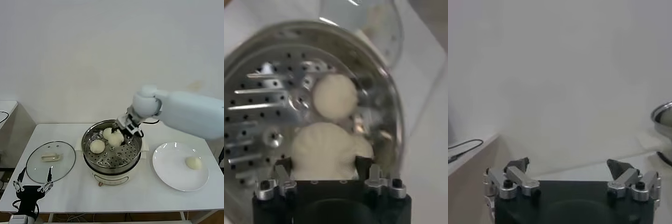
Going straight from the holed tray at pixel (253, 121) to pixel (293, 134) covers six centimetres.
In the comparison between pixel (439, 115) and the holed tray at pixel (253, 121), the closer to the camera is the holed tray at pixel (253, 121).
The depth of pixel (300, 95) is thirty-three centimetres.
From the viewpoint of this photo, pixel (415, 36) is sixty-eight centimetres away.
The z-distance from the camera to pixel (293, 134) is thirty-one centimetres.
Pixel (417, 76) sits sixty-eight centimetres from the camera.
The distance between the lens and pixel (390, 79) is thirty-three centimetres.
